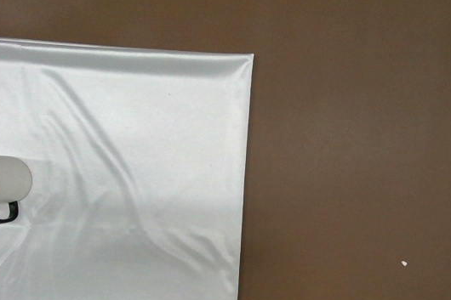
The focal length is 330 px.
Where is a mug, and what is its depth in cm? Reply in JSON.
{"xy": [13, 178], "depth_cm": 59.5}
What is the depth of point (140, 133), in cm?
60.8
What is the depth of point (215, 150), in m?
0.604
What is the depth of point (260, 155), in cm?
60.0
